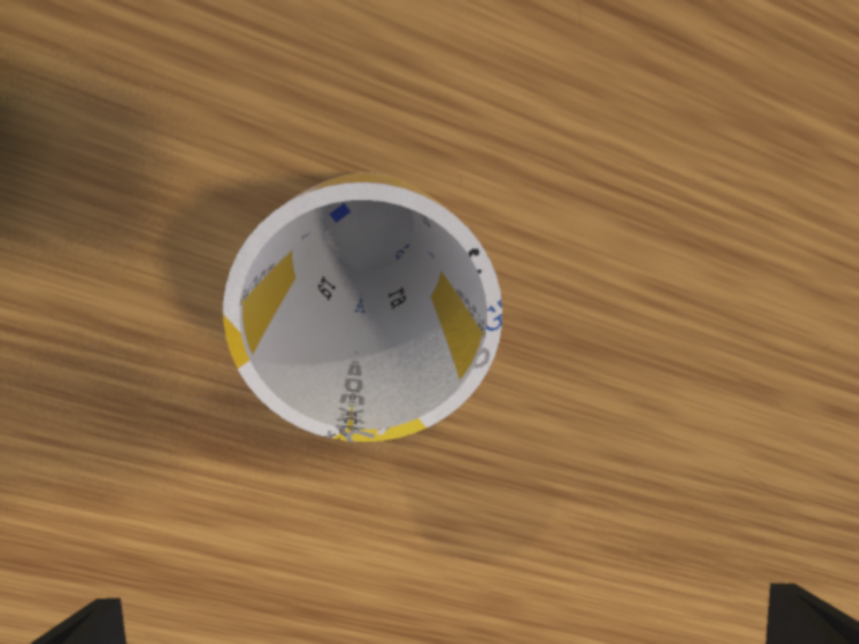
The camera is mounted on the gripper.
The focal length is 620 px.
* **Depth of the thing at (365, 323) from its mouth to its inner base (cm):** 7.1
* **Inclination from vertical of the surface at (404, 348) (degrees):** 7
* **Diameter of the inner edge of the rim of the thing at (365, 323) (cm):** 4.1
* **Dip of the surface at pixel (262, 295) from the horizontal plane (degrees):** 84
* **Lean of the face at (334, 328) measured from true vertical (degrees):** 7
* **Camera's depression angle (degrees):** 68
